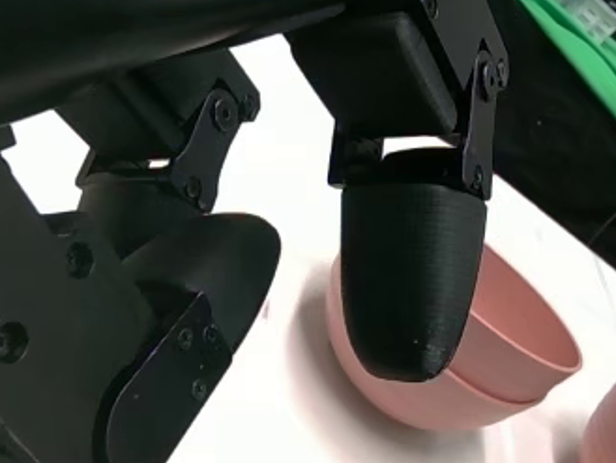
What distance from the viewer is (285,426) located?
0.296 m

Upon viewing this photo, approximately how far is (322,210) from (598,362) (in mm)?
257

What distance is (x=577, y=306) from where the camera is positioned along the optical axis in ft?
1.923

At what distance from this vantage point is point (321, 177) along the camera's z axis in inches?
17.84

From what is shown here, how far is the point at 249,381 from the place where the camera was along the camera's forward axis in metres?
0.301

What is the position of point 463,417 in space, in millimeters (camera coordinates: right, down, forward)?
(63, 75, 301)

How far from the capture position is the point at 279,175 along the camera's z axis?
1.392 feet

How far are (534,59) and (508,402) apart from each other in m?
0.733

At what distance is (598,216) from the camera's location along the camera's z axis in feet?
3.424

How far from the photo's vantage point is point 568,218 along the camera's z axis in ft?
3.448

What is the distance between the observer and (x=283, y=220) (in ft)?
1.296

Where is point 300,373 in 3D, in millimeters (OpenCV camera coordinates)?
(-2, 60, 323)

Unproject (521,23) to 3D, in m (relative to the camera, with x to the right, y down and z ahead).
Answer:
(0.273, -0.267, 0.912)

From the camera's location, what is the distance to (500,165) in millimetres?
1019
